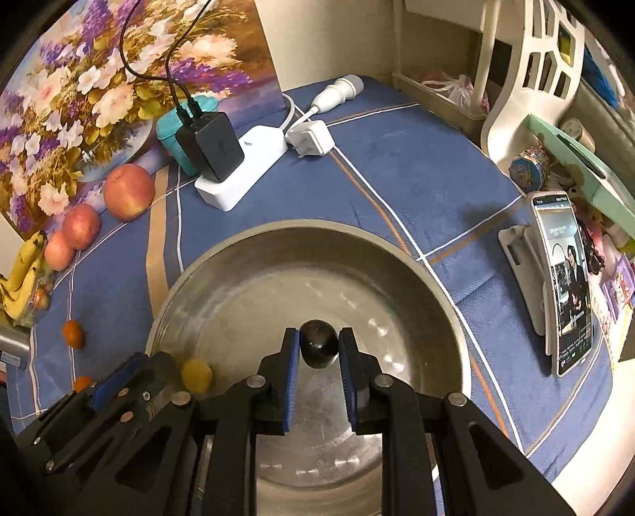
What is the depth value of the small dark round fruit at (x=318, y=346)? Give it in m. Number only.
0.118
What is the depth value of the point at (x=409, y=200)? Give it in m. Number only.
0.218
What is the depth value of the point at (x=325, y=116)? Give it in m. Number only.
0.300
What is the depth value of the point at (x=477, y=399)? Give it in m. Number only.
0.137
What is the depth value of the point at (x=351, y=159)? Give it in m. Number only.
0.251
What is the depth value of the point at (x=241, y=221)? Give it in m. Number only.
0.232
